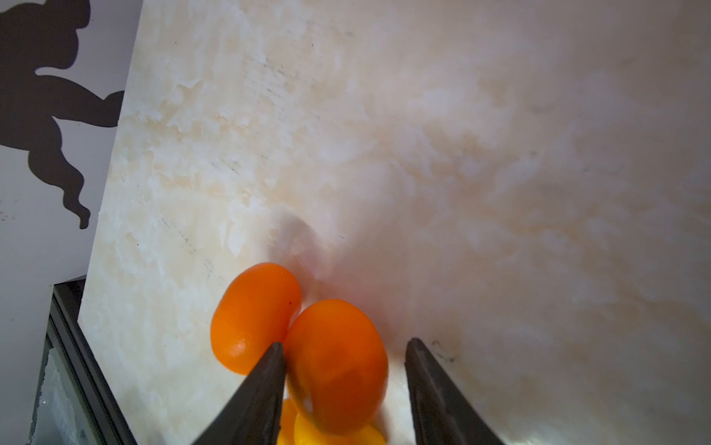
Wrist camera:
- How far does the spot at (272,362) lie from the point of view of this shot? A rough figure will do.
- 8 cm
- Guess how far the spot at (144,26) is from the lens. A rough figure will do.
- 19 cm
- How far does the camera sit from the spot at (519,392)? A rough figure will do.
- 9 cm
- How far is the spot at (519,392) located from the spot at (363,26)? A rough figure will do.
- 14 cm
